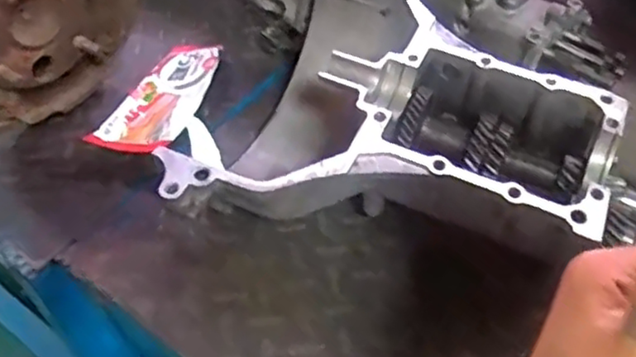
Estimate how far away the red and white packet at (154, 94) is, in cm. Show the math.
Edge pixels: (220, 46), (117, 151)
Real size ≈ 15.6 cm
Size in pixels = sqrt((220 - 117)^2 + (151 - 46)^2) = 147 px
Focal length ≈ 650 px
Depth = focal length * real size / size in pixels = 650 * 15.6 / 147 = 69.0 cm
